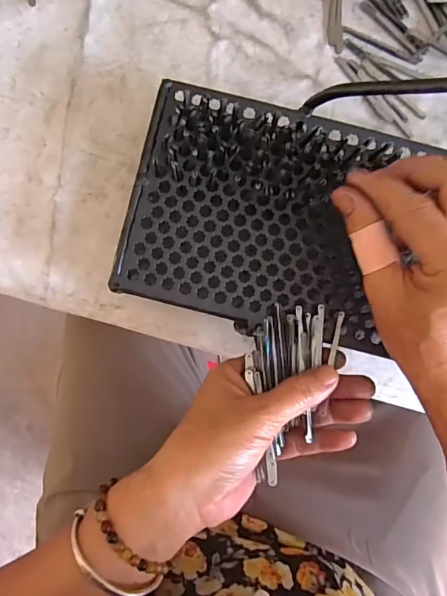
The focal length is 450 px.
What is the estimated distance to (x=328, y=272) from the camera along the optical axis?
0.303 m

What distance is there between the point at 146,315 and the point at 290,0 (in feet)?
0.922

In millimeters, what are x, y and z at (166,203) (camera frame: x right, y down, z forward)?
(-37, -62, 290)

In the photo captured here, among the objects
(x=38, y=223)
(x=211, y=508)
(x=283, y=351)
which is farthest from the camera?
(x=38, y=223)

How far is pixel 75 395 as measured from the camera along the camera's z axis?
405mm

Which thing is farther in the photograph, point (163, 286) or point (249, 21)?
point (249, 21)

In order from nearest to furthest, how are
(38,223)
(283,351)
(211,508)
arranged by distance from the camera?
(211,508) < (283,351) < (38,223)

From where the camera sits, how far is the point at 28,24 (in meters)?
0.349

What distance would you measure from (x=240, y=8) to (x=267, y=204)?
18.5 cm

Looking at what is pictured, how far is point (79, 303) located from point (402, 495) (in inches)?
12.89

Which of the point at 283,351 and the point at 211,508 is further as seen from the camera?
the point at 283,351

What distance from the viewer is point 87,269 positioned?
1.133 feet

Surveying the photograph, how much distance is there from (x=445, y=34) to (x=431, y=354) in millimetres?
280

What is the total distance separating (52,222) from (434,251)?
0.265m

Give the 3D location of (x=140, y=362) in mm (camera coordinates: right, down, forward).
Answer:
(-82, 63, 431)

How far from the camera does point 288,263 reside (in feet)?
0.987

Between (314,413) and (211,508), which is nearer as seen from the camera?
(211,508)

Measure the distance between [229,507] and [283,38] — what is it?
13.85 inches

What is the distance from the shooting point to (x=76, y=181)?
34.5 centimetres

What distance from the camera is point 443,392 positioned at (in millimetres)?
258

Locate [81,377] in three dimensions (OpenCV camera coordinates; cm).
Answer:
(-13.3, 7.4, 41.0)

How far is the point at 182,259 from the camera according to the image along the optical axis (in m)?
0.290

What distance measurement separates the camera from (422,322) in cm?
23.9
